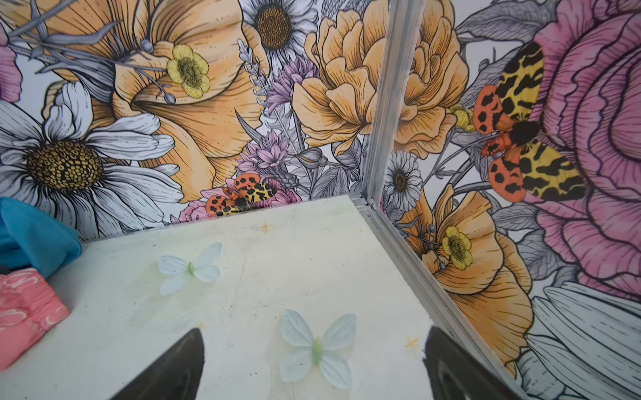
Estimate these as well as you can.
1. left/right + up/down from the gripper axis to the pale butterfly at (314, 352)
Right: 0.3 cm, down: 19.0 cm.
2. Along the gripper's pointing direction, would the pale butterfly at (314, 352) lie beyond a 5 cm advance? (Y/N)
Y.
